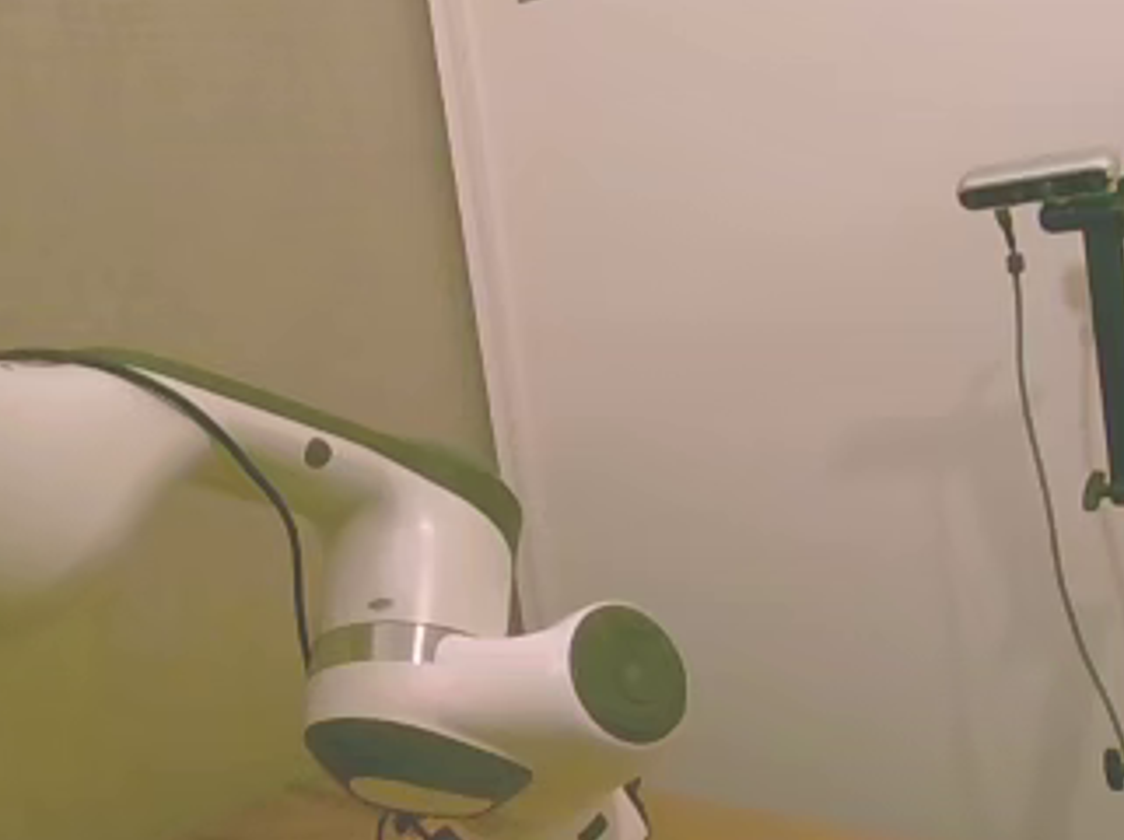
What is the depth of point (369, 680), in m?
0.628
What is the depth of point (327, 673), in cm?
64.2
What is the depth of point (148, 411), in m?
0.546
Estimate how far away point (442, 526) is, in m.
0.664
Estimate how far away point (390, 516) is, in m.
0.663
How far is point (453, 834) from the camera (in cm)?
86.5
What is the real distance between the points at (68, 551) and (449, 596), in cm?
19.8
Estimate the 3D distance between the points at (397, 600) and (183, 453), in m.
0.129
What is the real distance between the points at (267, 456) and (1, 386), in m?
0.140
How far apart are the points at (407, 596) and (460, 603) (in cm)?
2.5
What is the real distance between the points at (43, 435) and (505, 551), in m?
0.253
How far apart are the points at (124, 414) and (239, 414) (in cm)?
6.8
